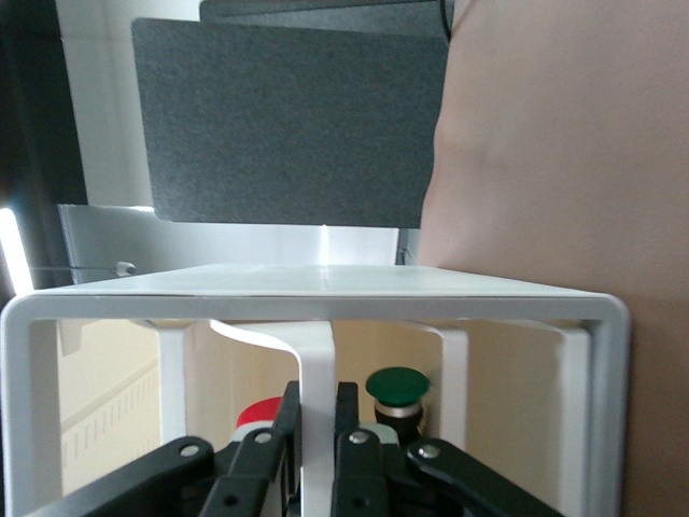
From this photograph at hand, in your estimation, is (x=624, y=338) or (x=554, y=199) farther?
(x=554, y=199)

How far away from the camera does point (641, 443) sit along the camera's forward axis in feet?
0.645

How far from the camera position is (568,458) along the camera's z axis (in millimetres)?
215

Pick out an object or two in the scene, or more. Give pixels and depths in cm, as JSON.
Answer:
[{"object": "green-capped button", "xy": [397, 387], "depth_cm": 25.2}]

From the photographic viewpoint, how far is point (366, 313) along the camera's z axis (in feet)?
0.622

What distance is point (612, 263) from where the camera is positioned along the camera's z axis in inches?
8.70

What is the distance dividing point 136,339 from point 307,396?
0.193 metres

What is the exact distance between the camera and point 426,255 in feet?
1.980

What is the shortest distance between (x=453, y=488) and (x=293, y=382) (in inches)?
3.07

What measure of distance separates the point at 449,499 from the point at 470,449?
0.639 ft

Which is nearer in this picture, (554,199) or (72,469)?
(72,469)

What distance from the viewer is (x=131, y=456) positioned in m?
0.280

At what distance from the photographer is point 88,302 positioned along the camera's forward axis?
0.182m

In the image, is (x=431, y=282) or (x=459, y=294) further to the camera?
(x=431, y=282)

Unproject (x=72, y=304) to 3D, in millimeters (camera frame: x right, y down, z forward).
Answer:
(-121, 18, 182)

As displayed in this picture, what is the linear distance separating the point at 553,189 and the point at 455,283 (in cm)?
9.6

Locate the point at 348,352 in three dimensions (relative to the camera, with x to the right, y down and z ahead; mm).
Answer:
(0, 58, 273)

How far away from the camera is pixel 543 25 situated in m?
0.300
